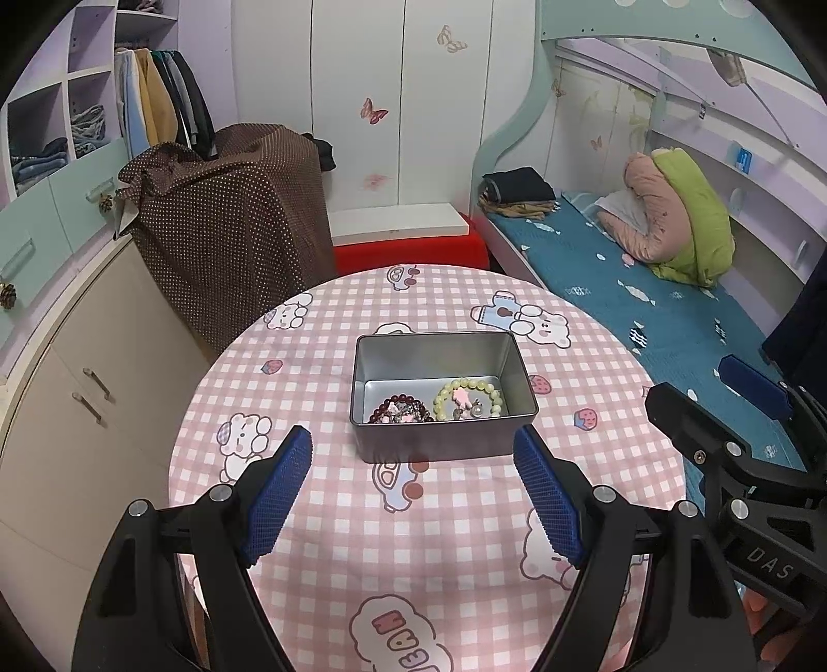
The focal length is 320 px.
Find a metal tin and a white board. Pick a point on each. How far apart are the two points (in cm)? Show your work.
Metal tin: at (414, 365), depth ≈ 32.0 cm
White board: at (443, 85), depth ≈ 109.9 cm
Difference across the image ≈ 122.5 cm
Depth difference = 109.9 - 32.0 = 77.9 cm
Distance = √(difference across the image² + depth difference²) = √(122.5² + 77.9²) = 145.2 cm
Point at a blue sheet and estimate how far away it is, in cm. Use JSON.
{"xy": [678, 330], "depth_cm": 84.0}
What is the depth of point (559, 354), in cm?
36.7
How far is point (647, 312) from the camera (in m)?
0.896
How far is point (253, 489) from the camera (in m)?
0.076
